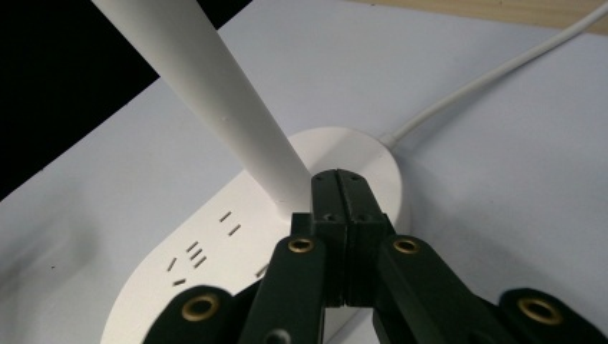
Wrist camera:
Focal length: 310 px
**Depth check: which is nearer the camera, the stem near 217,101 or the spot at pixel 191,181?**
The stem near 217,101 is closer.

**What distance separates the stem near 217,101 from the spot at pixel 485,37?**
It's about 207 millimetres.

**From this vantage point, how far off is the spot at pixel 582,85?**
It's 169 millimetres away.

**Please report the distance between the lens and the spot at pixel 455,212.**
About 157 millimetres.

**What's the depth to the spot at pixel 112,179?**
Somewhere near 306 millimetres.

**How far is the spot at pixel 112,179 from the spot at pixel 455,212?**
Approximately 305 millimetres.

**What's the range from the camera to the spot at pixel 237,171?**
About 239 millimetres from the camera.

